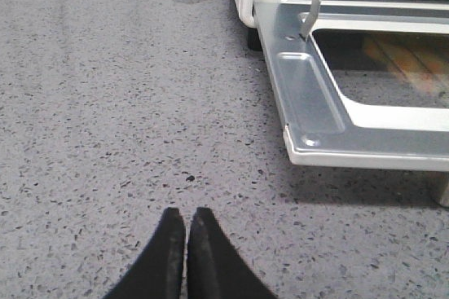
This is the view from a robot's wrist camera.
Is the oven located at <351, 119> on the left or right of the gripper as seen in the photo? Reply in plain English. In this image, the oven located at <351, 119> sits on the gripper's right.
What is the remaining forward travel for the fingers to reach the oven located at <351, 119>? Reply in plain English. The axial distance from the jaws to the oven located at <351, 119> is 0.062 m.
